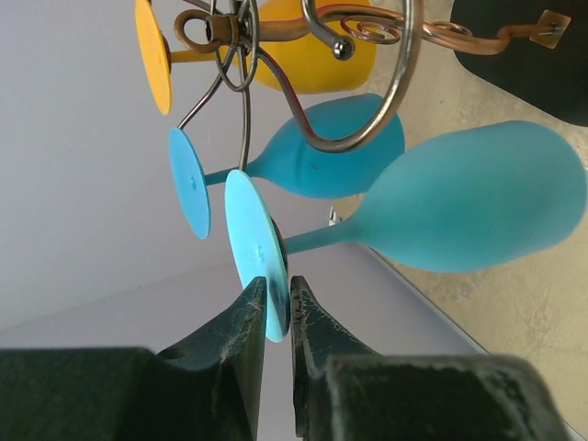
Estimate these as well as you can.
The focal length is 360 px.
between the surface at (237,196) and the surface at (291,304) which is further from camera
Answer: The surface at (237,196).
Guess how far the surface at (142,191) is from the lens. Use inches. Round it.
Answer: Approx. 21 inches.
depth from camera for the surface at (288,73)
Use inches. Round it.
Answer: Approx. 11 inches.
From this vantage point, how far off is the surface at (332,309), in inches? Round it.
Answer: Approx. 24 inches.
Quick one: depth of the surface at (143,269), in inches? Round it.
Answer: Approx. 24 inches.
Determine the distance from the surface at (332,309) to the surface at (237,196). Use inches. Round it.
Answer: Approx. 19 inches.
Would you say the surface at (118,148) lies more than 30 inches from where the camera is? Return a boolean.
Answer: False
